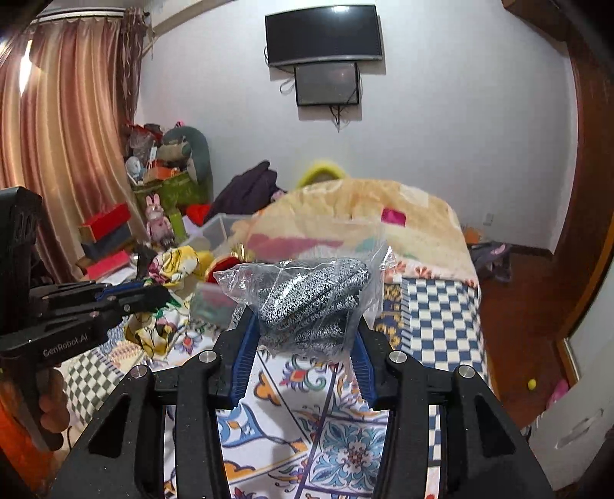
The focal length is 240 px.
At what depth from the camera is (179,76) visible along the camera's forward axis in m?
1.349

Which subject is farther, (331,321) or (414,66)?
(414,66)

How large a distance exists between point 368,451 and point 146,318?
0.674 feet

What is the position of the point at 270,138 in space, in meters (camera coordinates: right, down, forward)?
(-0.210, -0.817, 1.525)

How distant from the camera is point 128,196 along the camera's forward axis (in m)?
1.434

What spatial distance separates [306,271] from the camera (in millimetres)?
123

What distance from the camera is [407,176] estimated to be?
1.418 metres

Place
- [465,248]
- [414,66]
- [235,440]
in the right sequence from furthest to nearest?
[414,66] > [465,248] > [235,440]

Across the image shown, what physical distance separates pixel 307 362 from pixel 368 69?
1595mm

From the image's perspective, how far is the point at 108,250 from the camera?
2.915 feet

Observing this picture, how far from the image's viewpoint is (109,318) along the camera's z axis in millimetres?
109

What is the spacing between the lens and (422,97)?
43.31 inches

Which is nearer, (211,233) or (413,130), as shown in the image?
(211,233)

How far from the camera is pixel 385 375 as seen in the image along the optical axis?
6.9 cm

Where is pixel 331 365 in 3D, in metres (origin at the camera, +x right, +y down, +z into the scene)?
(0.030, 0.109, 0.214)

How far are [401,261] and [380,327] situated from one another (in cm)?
21.2

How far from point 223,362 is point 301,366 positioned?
0.162m
